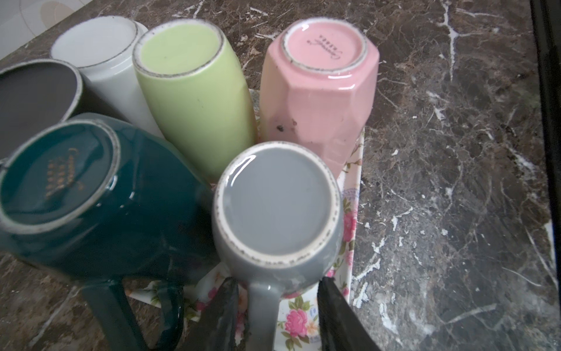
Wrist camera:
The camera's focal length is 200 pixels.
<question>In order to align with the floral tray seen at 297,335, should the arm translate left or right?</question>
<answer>In the photo, the floral tray seen at 297,335 is found to the right of the gripper.</answer>
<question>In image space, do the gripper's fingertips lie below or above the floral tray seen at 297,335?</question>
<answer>In the camera image, the gripper's fingertips are above the floral tray seen at 297,335.</answer>
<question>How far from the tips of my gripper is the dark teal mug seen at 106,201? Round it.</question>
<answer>Distance from the fingertips to the dark teal mug seen at 106,201: 0.08 m.</answer>
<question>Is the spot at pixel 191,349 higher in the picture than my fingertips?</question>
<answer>No.</answer>
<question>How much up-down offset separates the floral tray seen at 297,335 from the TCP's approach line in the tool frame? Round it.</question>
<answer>In the end effector's frame, the floral tray seen at 297,335's up/down displacement from the approach line is 0.07 m down.</answer>
